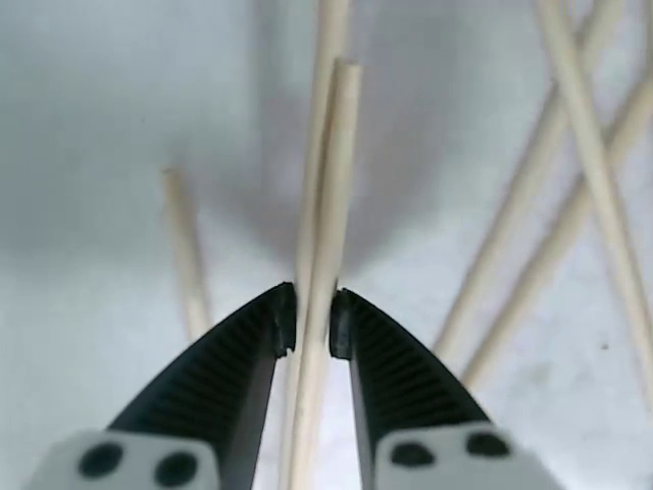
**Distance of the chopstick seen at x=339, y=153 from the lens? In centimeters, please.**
12.5

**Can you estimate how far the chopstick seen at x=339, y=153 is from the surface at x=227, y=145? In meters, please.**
0.030

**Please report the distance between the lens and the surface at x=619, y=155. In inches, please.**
5.2

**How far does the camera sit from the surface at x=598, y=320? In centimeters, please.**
15.2

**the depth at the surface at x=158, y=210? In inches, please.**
5.2

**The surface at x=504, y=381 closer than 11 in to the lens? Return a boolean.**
true

